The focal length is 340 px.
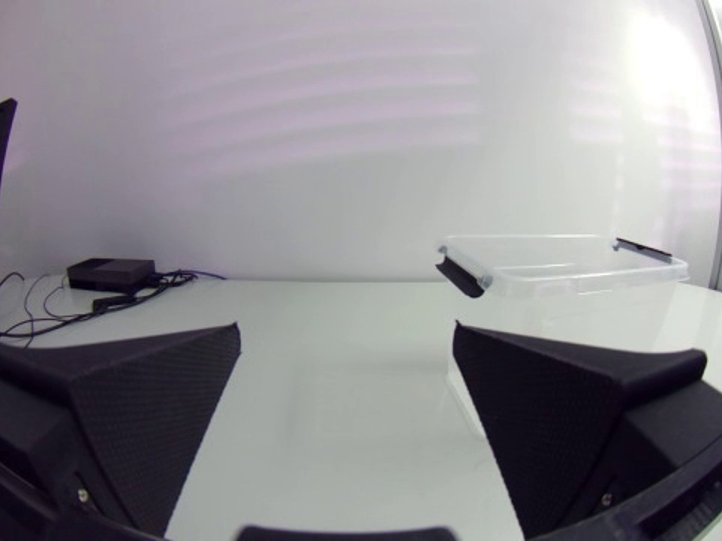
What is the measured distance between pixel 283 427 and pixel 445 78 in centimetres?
77.0

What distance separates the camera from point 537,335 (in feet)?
0.837

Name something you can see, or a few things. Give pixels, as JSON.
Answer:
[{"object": "container", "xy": [563, 271]}]

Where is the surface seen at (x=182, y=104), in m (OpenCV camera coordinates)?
(-0.448, -0.413, 0.699)

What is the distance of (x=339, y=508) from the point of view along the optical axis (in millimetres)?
227

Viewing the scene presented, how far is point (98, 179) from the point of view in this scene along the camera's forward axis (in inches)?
29.34

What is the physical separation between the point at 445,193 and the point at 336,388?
21.47 inches

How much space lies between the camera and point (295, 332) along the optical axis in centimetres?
54.3

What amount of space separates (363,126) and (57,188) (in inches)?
38.58

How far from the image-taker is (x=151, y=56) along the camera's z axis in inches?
25.69

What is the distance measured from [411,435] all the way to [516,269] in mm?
241

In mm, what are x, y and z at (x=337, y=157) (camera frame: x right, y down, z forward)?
(-52, -259, 746)

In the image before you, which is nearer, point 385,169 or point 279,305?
point 279,305

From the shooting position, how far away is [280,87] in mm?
698

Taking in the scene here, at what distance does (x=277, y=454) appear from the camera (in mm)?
285

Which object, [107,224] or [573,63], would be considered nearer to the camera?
[573,63]

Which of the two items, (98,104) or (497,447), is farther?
(98,104)

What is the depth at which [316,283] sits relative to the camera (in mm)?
793
